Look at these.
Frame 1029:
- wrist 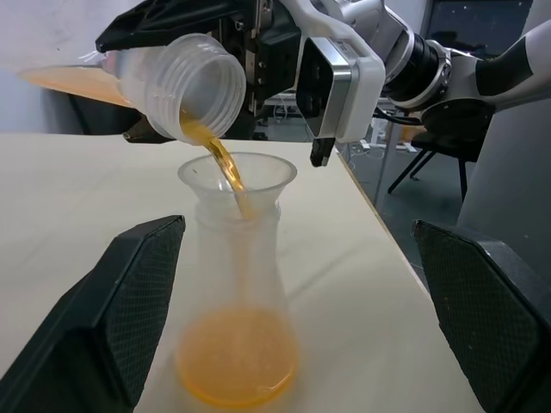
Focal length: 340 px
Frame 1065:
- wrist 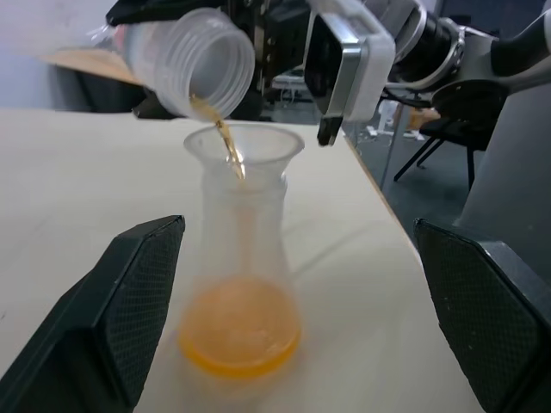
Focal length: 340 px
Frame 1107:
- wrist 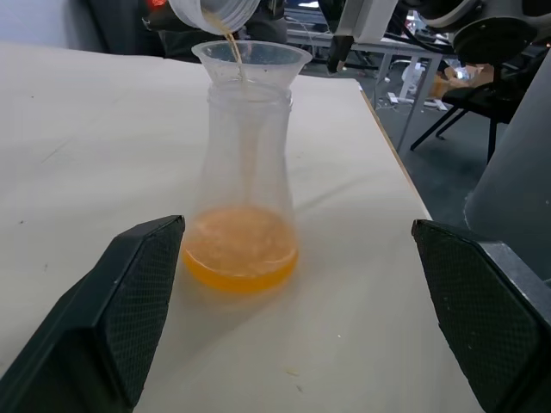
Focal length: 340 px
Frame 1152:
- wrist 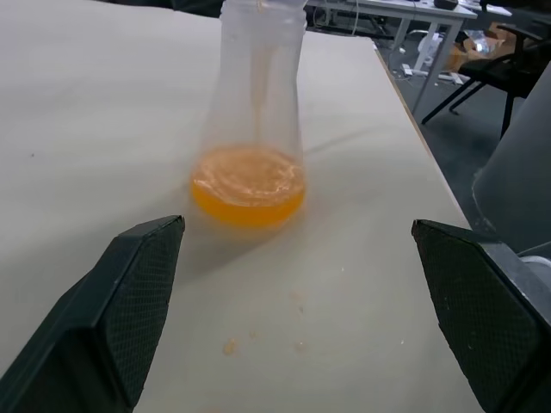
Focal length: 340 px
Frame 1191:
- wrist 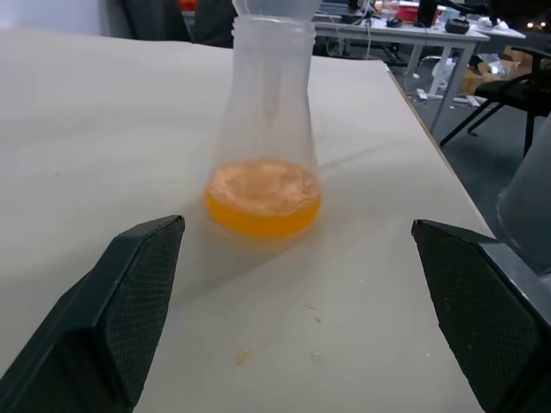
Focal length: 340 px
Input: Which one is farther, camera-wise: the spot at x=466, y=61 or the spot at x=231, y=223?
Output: spot at x=466, y=61
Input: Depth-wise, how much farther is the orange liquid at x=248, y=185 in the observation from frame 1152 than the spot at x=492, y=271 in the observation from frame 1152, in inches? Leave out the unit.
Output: 6.7
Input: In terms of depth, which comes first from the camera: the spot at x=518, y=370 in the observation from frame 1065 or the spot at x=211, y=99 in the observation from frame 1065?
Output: spot at x=518, y=370 in the observation from frame 1065
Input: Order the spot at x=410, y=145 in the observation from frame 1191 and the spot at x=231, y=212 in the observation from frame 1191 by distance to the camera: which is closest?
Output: spot at x=231, y=212 in the observation from frame 1191
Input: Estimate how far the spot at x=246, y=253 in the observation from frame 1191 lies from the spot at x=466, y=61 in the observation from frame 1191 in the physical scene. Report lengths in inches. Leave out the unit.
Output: 55.3
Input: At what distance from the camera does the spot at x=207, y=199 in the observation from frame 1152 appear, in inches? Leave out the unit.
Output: 9.0
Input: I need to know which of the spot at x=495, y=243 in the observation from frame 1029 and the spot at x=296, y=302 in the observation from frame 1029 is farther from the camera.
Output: spot at x=296, y=302 in the observation from frame 1029
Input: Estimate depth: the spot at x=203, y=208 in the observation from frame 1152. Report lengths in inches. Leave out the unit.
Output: 9.2
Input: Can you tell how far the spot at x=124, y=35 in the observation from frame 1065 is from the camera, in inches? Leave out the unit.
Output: 6.2
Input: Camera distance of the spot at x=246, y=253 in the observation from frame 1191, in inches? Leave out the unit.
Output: 8.4
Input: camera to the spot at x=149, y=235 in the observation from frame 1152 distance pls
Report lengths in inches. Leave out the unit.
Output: 3.1
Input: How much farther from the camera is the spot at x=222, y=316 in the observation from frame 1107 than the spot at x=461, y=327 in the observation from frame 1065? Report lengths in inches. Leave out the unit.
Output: 5.1
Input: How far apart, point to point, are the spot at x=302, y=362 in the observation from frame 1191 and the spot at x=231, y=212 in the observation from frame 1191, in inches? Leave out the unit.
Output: 4.1
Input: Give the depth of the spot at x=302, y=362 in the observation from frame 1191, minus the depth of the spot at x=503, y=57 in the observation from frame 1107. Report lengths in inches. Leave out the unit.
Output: -5.3
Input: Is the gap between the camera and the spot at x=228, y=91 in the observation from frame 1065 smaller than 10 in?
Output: Yep
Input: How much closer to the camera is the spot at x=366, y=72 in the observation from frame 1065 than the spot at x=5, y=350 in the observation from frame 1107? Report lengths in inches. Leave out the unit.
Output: 1.3
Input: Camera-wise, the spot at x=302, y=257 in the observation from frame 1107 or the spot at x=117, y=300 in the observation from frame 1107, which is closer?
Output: spot at x=117, y=300 in the observation from frame 1107
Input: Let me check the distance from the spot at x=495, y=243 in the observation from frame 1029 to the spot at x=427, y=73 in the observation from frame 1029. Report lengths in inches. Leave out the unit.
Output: 10.2
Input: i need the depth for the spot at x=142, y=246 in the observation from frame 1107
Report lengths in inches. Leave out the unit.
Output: 2.9
